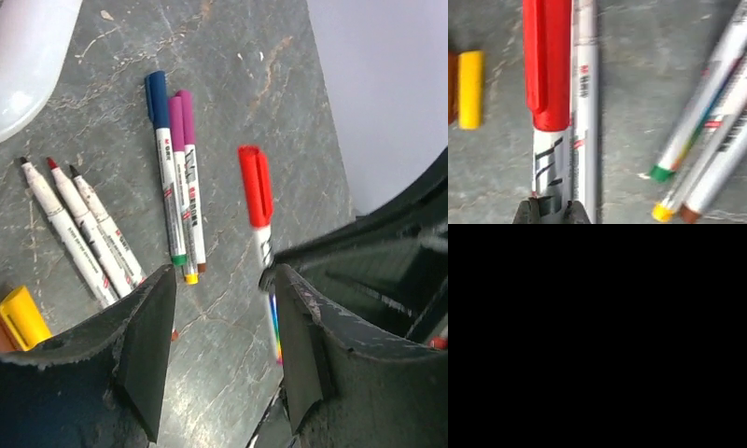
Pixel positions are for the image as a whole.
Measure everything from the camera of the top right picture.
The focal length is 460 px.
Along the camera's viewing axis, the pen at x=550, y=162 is 13.1 cm out.
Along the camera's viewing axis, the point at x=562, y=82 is 12.4 cm out.
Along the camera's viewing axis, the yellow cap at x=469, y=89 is 24.2 cm out.
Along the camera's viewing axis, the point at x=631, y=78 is 22.2 cm out.
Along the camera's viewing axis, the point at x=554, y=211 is 12.9 cm out.
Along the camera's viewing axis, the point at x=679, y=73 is 21.5 cm out.
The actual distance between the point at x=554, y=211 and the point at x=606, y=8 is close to 12.3 cm.
